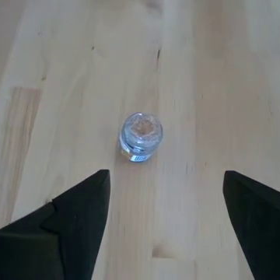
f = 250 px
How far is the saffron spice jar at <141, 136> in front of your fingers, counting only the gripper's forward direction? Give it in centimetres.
12.8 cm
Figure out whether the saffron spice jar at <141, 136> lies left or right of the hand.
left
